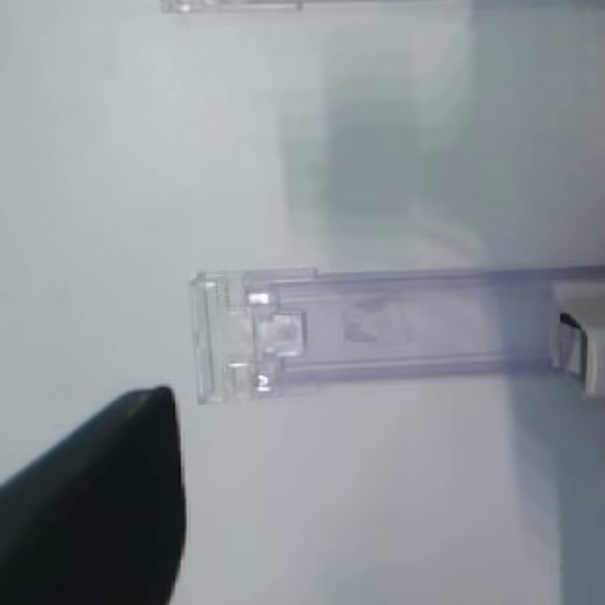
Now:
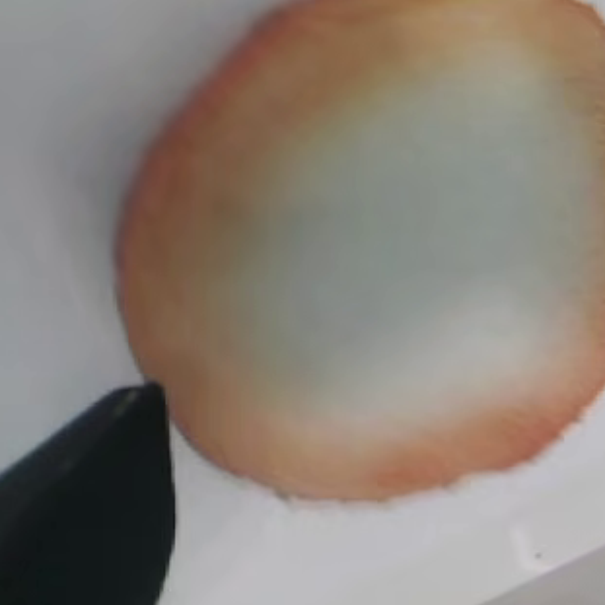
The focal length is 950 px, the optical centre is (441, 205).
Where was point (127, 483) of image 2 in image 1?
on the gripper
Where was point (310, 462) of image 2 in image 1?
out of view
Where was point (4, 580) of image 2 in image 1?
on the gripper
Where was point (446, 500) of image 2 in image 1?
out of view
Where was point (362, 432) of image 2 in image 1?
out of view
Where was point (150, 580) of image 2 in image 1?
on the gripper
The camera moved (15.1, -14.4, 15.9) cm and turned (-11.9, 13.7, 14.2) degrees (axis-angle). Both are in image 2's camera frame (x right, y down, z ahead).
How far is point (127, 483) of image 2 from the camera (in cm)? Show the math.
Match in image 1: it moves with the camera, so can't triangulate
Depth by eye ≈ 10.3 cm
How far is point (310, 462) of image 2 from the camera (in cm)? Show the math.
Match in image 1: out of view, so can't triangulate
Depth by eye ≈ 16.3 cm
